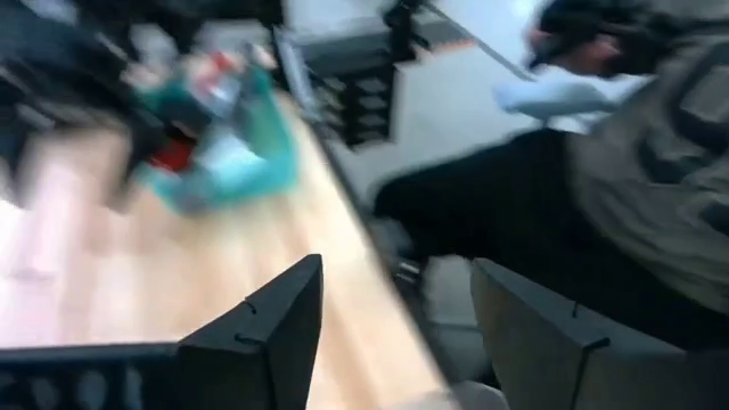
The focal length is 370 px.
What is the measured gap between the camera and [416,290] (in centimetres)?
44.2

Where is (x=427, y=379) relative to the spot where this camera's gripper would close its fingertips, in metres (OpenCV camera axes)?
(0.051, 0.156, 0.266)

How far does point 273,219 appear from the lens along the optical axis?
50.7cm

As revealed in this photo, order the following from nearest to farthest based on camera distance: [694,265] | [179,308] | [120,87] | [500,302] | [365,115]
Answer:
1. [500,302]
2. [120,87]
3. [179,308]
4. [694,265]
5. [365,115]

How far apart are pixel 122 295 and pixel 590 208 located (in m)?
0.760

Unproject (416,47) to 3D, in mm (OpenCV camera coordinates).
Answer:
(106, -350, 799)

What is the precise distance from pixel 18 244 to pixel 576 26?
76.2cm

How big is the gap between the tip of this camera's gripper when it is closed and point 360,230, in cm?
39.5

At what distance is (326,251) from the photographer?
18.76 inches

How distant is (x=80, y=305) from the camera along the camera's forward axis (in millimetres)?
400

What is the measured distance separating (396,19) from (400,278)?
1.829ft

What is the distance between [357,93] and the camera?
0.829 meters

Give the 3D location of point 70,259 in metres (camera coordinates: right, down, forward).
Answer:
(-0.359, 0.061, 0.440)

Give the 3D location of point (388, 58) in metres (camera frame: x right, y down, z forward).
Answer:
(0.047, -0.328, 0.806)

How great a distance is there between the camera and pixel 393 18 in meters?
0.744

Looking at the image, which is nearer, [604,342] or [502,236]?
[604,342]

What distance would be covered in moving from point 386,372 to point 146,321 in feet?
0.862

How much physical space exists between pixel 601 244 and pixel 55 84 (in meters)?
0.789

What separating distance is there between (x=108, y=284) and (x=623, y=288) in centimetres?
77.4

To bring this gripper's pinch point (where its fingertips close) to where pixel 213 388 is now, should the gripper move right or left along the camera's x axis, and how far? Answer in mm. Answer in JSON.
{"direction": "left", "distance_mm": 29}

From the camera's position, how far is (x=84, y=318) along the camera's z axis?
39.1 cm

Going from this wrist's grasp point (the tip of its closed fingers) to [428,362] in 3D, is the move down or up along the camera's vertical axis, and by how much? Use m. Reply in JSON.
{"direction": "down", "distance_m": 0.144}

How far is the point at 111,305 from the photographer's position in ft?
1.321

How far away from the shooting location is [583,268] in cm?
66.1

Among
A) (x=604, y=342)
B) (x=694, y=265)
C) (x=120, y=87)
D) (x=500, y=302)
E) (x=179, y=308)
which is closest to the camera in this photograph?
(x=604, y=342)

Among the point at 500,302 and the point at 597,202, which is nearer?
the point at 500,302

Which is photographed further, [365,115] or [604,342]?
[365,115]
